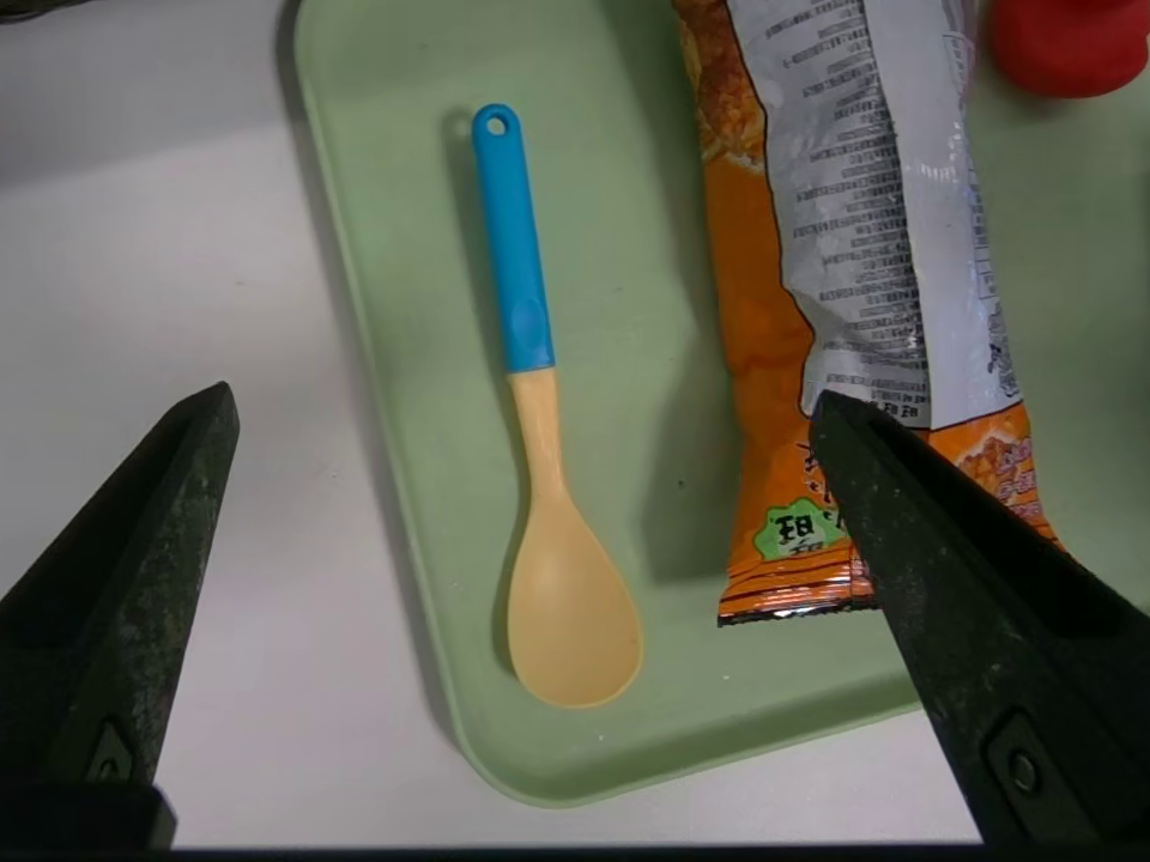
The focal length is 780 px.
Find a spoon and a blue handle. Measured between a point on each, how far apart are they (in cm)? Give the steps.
Spoon: pixel (573, 614), depth ≈ 23.9 cm
Blue handle: pixel (497, 127), depth ≈ 22.7 cm
Gap in the image plane ≈ 14.8 cm
Depth gap = 23.9 − 22.7 = 1.2 cm
Straight-line distance = √(gap in the image plane² + depth gap²) = √(14.8² + 1.2²) = 14.8 cm
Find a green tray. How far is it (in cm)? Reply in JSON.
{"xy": [1100, 169], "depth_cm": 25.7}
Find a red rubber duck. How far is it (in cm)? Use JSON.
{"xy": [1067, 43], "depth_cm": 23.3}
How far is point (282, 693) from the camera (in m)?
0.242
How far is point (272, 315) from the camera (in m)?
0.240
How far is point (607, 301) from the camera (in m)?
0.245
